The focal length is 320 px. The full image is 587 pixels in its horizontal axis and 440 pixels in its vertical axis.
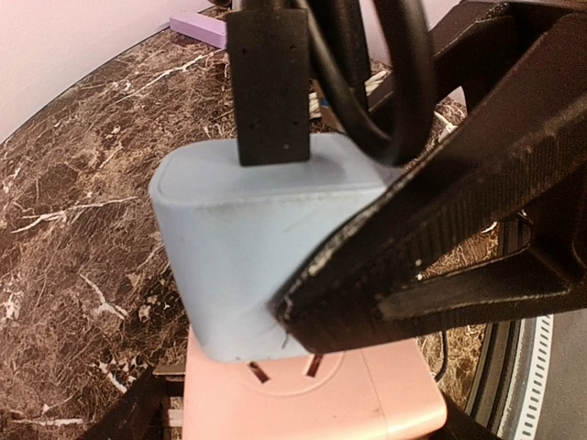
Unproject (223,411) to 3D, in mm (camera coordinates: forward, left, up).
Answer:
(58, 13, -41)

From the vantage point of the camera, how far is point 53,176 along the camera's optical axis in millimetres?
323

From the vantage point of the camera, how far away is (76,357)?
228 millimetres

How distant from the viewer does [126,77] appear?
0.44 m

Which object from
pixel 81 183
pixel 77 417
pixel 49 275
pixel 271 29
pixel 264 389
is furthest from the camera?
pixel 81 183

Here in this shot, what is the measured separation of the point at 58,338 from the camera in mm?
232

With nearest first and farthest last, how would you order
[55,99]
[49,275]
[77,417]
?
[77,417] < [49,275] < [55,99]

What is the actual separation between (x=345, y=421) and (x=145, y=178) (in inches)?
13.67

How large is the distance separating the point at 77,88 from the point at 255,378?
0.55 meters

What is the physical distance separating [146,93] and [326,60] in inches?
18.41

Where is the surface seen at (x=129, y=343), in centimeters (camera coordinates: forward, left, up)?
(24.6, 14.1, -11.0)

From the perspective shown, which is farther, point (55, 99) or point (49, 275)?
point (55, 99)

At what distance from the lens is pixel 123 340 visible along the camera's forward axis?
247 mm

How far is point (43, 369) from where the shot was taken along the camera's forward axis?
8.39 inches

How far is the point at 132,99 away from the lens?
0.41 metres

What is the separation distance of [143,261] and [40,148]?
25.2cm

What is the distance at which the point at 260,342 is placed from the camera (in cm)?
6.0

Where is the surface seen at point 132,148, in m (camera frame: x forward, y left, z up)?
(0.361, 0.194, 0.092)

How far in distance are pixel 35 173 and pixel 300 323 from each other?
0.43 meters

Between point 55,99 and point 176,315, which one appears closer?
point 176,315

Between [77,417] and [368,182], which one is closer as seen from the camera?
[368,182]

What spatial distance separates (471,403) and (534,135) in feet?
1.12

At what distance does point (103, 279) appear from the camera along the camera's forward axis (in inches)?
10.72
